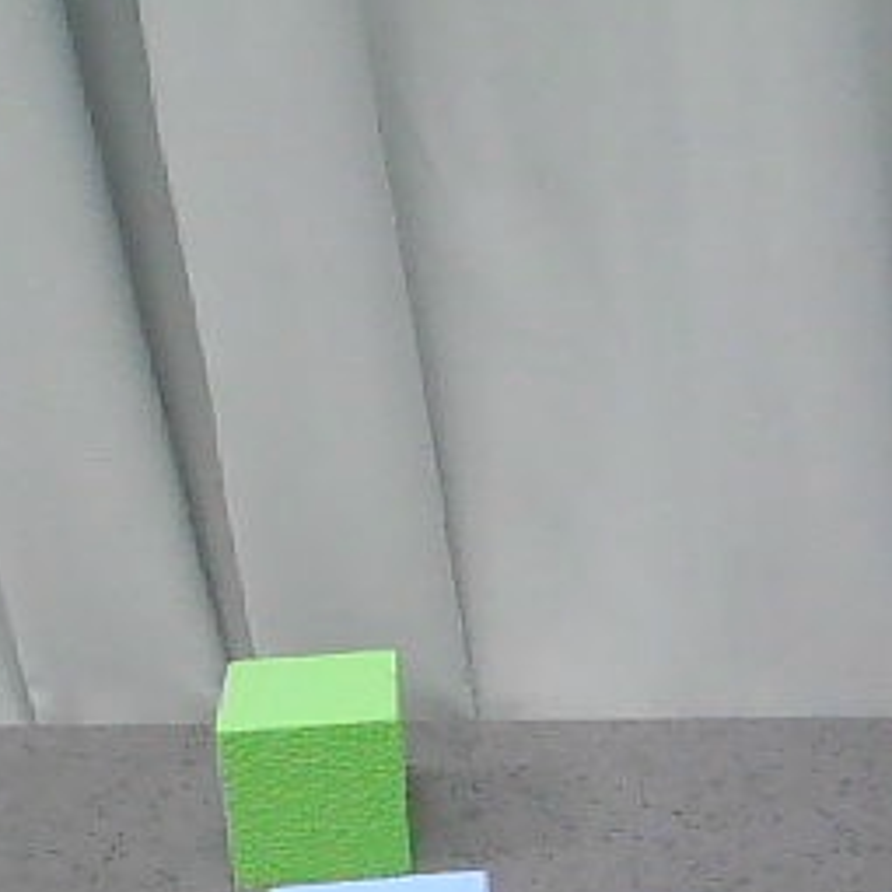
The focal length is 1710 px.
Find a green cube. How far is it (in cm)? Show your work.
Location: (309, 725)
Edges: (223, 775), (404, 763)
Span in the image = √((404 − 223)² + (775 − 763)²) = 181 px
True span ≈ 6.0 cm
Distance = focal length × true span / span in the image = 1710 × 6.0 / 181 = 56.7 cm
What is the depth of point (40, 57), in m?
0.610
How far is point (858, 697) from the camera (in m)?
0.708
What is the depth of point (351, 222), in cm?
62.4
